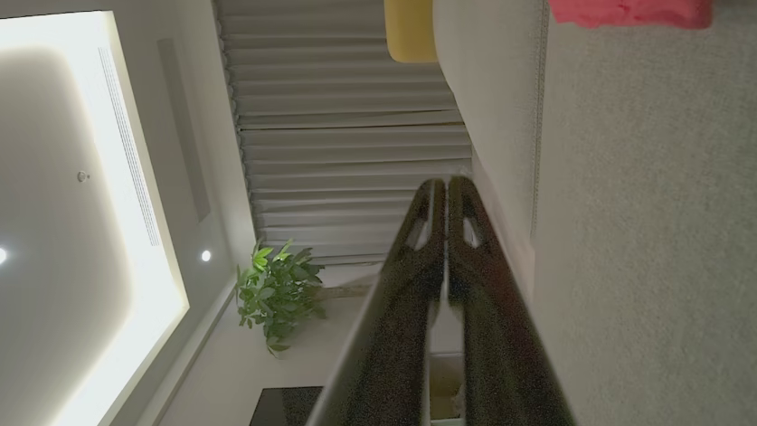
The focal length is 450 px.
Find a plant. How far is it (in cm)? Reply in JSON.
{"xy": [279, 285], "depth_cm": 334.4}
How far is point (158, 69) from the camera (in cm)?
317.9
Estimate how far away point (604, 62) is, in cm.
24.9
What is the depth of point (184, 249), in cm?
349.5
